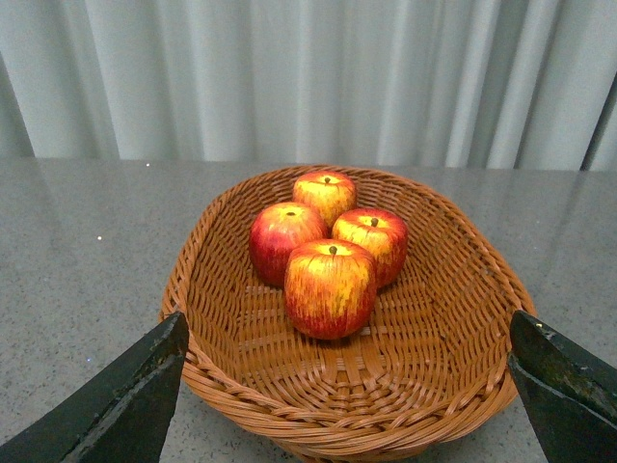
Input: Can you see if the apple basket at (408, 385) is left of the fingertips?
Output: no
Input: Looking at the wrist feed, should the fingers be moved up or down to point at the apple basket?
Output: down
